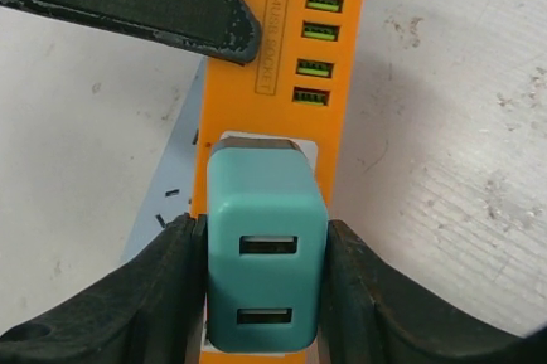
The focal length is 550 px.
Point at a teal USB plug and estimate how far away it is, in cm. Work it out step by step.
Location: (265, 199)
Edge pixels: (208, 244), (324, 244)
Size in pixels = 324 - 208 = 116 px
Real size ≈ 2.5 cm
Depth = focal length · real size / size in pixels = 550 · 2.5 / 116 = 11.9 cm
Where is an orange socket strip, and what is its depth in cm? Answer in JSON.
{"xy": [280, 98], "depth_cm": 18.5}
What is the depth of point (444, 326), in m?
0.07
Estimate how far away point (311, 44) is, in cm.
18.2
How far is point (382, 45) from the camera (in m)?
0.26
